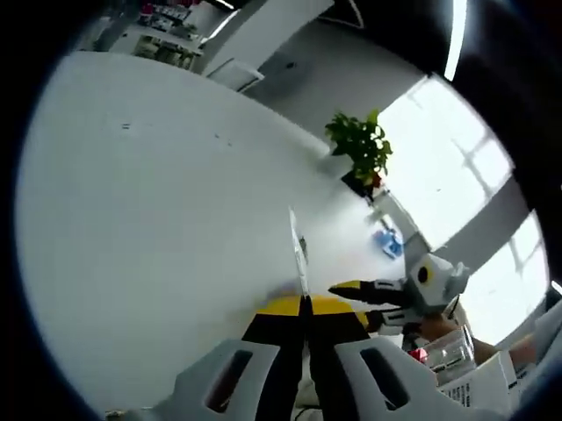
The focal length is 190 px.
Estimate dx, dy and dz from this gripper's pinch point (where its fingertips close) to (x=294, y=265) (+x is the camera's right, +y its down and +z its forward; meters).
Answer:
(-0.004, 0.023, 0.144)

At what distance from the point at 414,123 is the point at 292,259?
7.863ft

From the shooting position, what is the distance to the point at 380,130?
0.797 meters

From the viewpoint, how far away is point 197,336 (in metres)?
0.115

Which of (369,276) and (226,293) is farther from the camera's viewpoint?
(369,276)

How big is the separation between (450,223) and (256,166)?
2.360 metres

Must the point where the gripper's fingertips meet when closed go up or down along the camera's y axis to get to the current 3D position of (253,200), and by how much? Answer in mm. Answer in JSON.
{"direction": "up", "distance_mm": 76}

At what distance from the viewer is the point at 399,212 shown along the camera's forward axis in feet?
6.446

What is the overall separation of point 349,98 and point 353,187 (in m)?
1.696

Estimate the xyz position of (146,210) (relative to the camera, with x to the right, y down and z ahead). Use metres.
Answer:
(-0.162, -0.005, 0.148)

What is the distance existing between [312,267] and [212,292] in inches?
6.95

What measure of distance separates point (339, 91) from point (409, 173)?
138.0 centimetres

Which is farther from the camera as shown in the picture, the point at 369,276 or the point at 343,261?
the point at 369,276

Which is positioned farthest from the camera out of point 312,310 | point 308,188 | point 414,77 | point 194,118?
point 414,77

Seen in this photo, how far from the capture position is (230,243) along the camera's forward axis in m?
0.212

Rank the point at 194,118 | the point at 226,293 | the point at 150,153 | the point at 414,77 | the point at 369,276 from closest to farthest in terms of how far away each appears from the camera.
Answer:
the point at 226,293 < the point at 150,153 < the point at 194,118 < the point at 369,276 < the point at 414,77

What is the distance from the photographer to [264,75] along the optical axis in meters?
2.270

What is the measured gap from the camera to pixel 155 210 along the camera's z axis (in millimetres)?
158

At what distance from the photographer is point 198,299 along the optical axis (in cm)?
14.0

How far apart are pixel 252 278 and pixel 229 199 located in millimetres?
122

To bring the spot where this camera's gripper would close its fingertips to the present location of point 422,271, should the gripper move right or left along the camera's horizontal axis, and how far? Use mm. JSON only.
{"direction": "right", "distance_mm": 169}

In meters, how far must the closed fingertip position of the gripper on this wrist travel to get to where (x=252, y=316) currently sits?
0.082

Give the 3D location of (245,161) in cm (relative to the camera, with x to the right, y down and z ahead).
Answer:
(-11.1, -11.2, 36.4)

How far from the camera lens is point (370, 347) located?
5.3 centimetres

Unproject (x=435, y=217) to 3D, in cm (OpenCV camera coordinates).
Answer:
(164.4, 1.6, 181.0)

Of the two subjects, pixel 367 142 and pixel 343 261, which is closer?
pixel 343 261

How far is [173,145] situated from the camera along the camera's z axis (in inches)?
9.18
